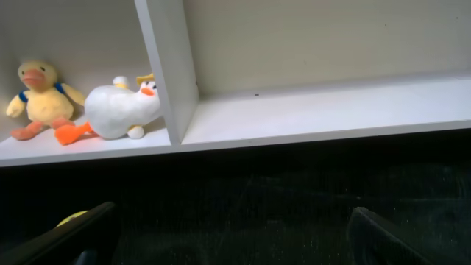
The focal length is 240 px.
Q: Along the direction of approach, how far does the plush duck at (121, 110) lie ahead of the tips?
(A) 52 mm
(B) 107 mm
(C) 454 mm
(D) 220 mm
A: (D)
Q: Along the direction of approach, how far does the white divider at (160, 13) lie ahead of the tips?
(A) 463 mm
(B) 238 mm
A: (B)
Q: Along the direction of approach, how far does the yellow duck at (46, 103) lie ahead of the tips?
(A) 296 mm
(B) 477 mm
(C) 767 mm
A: (A)
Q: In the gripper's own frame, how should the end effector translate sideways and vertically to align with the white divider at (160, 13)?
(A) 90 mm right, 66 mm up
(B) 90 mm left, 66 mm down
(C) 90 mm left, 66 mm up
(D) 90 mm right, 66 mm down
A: (C)
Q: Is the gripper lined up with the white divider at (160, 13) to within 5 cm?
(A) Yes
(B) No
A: (B)
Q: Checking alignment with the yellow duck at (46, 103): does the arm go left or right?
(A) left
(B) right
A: (A)
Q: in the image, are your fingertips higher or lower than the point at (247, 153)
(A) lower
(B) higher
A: (A)
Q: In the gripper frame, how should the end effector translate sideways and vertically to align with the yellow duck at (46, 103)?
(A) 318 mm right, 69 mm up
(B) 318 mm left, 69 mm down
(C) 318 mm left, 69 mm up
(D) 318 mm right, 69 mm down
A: (B)
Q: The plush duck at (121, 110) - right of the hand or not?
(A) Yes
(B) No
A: (B)
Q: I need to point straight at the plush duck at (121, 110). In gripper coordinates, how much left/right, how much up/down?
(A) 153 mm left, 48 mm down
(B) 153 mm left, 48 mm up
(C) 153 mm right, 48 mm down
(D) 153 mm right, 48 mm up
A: (A)
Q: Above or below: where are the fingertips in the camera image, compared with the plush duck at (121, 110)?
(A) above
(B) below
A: (B)
